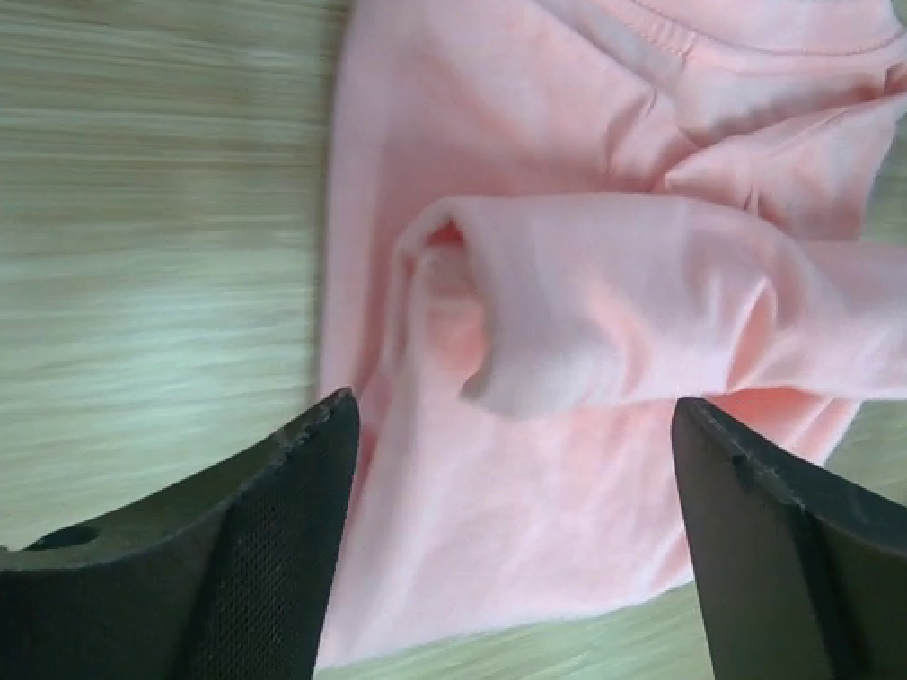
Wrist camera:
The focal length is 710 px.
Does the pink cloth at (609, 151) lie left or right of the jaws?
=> Right.
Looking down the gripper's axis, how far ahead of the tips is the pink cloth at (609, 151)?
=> 105 millimetres.
